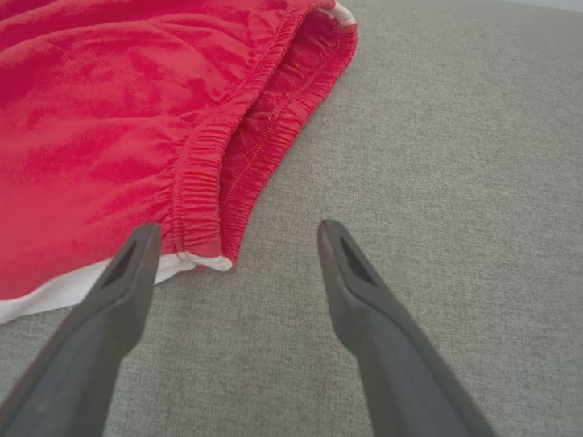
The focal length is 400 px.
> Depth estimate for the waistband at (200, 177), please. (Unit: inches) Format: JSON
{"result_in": 6.7}
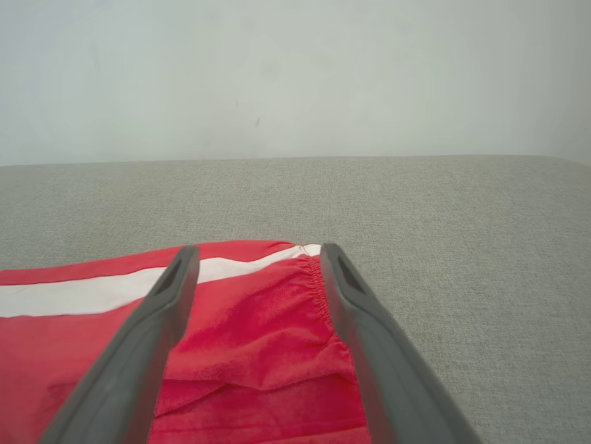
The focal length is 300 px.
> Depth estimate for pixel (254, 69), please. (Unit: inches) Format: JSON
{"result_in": 20.4}
